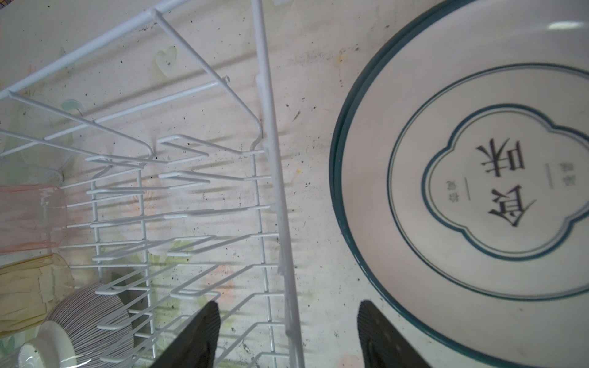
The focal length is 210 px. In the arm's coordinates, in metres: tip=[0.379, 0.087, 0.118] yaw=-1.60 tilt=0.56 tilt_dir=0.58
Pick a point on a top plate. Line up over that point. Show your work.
Top plate: at (459, 169)
Spot straight below the gripper: (286, 312)
Error right in the image ≈ 0.092 m
Error up in the image ≈ 0.066 m
Image right, in the arm's axes = (cos(yaw), sin(yaw)) = (cos(-1.60), sin(-1.60)) = (-0.029, -1.000)
Image up, in the arm's axes = (-sin(yaw), cos(yaw)) = (1.000, -0.029)
Move = error right × image right + error up × image up = 0.092 × (-0.029, -1.000) + 0.066 × (1.000, -0.029) = (0.063, -0.094) m
Target = tip + move = (0.379, 0.087) + (0.063, -0.094) = (0.442, -0.007) m
Length of the move = √(0.063² + (-0.094)²) = 0.113 m
Lined up before moving (within 0.02 m)? 0.113 ≥ 0.02, so no
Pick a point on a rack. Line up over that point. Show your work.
Rack: at (95, 188)
Spot straight below the gripper: (286, 312)
Error right in the image ≈ -0.324 m
Error up in the image ≈ 0.056 m
Image right, in the arm's axes = (cos(yaw), sin(yaw)) = (cos(-1.60), sin(-1.60)) = (-0.029, -1.000)
Image up, in the arm's axes = (-sin(yaw), cos(yaw)) = (1.000, -0.029)
Move = error right × image right + error up × image up = -0.324 × (-0.029, -1.000) + 0.056 × (1.000, -0.029) = (0.065, 0.322) m
Target = tip + move = (0.379, 0.087) + (0.065, 0.322) = (0.444, 0.409) m
Length of the move = √(0.065² + 0.322²) = 0.328 m
Lined up before moving (within 0.02 m)? 0.328 ≥ 0.02, so no
